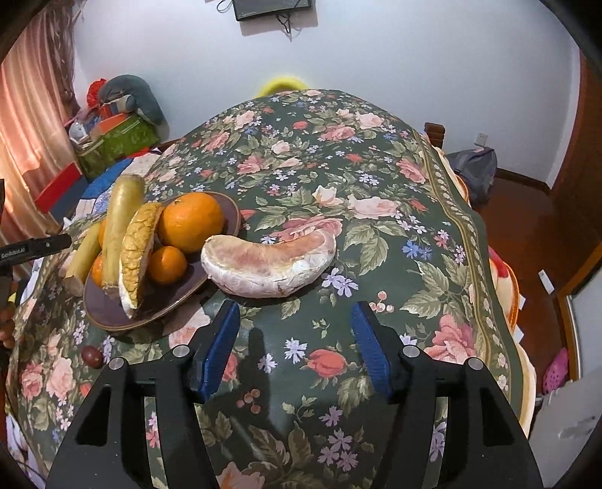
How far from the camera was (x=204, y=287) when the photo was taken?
171mm

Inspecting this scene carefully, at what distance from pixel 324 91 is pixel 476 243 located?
1.572 ft

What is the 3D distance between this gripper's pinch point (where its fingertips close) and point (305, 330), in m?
0.023

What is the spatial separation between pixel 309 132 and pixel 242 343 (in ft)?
1.260

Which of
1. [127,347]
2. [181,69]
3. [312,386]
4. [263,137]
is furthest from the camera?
[181,69]

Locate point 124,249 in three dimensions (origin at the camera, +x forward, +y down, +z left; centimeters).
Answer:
(13.1, 0.0, 11.9)

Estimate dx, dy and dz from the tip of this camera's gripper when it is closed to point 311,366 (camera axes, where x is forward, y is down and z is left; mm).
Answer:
(1, 36, -10)

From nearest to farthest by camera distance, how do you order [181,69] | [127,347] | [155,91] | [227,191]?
[127,347] → [227,191] → [181,69] → [155,91]

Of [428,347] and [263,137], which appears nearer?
[428,347]

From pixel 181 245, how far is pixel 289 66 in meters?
1.285

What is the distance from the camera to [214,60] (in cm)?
97.1

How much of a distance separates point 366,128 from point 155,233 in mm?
396

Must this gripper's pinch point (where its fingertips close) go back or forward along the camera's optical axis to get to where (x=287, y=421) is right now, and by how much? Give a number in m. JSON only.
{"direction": "back", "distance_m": 0.023}

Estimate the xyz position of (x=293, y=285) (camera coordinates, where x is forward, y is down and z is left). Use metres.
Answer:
(0.153, 0.024, 0.000)

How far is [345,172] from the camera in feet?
0.917

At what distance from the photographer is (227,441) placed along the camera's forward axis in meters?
0.095

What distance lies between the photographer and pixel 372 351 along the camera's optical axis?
0.273ft

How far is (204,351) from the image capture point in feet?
0.246

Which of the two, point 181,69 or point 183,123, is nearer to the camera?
point 181,69

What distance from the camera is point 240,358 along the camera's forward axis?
133 millimetres

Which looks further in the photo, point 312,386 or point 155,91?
point 155,91

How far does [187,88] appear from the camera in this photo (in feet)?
3.661

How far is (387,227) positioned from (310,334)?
0.373ft

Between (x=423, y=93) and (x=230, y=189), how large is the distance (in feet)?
4.246

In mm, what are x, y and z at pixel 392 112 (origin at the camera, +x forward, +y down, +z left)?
(1085, -790, -568)

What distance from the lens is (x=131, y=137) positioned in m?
1.137

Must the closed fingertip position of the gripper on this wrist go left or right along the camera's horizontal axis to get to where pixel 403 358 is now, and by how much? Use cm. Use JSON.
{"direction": "right", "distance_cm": 3.8}
